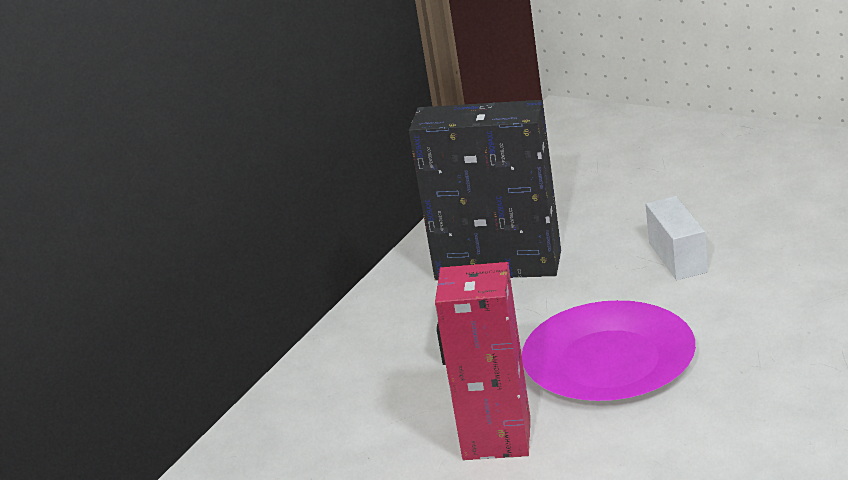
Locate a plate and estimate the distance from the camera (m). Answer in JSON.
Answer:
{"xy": [608, 350], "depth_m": 1.793}

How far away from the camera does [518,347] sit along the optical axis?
1.641 m

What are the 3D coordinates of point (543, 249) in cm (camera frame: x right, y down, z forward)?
(14.9, 1.2, 193.6)

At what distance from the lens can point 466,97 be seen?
14.795 ft

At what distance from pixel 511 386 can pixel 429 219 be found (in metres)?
0.386

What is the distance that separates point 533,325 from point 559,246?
16.0 cm

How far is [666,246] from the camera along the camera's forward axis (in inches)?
75.20

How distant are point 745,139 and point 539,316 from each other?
0.497 metres

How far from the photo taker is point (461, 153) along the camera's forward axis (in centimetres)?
188.5

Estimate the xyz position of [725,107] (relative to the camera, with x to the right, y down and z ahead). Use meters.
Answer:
(0.438, -0.192, 2.259)

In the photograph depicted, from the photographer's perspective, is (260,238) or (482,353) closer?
(482,353)

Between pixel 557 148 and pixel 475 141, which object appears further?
pixel 557 148

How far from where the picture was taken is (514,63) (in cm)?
466.4

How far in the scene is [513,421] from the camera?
1.632 metres

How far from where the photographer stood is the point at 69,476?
6.352 feet

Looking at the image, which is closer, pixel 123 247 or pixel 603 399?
pixel 603 399

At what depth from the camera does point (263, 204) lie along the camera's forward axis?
86.72 inches

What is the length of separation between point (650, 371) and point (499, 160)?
323 millimetres
